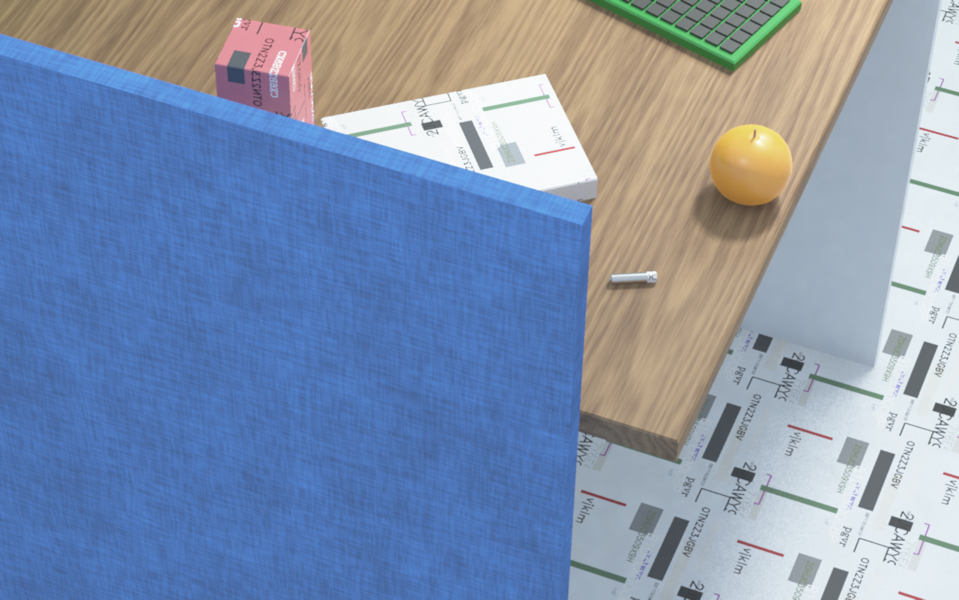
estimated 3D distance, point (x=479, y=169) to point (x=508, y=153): 0.04 m.
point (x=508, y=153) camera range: 2.64 m.
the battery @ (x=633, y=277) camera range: 2.54 m.
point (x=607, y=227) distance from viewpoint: 2.60 m.
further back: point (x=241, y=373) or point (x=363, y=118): Point (x=363, y=118).
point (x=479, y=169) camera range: 2.62 m.
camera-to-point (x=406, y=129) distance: 2.66 m.
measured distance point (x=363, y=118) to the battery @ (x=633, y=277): 0.34 m.
